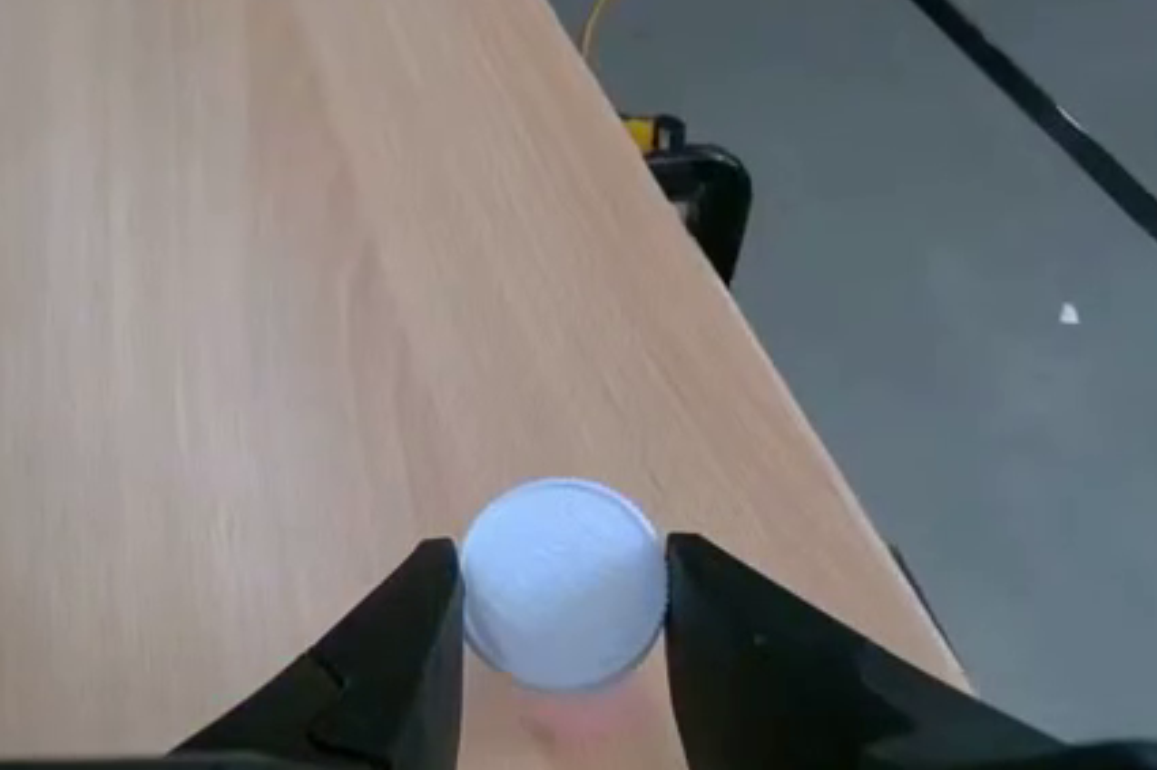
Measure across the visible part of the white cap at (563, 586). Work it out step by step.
Actual span ≈ 2.6 cm
Endpoints: (563, 480), (563, 689)
Span in the image = 689 - 480 = 209 px
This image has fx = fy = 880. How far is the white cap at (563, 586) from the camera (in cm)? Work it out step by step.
Depth = focal length · actual span / span in the image = 880 · 2.6 / 209 = 10.9 cm
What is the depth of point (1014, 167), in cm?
159.2
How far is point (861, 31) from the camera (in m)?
1.806
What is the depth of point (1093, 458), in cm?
126.8
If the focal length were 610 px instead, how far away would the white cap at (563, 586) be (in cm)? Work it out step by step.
Depth = focal length · actual span / span in the image = 610 · 2.6 / 209 = 7.6 cm
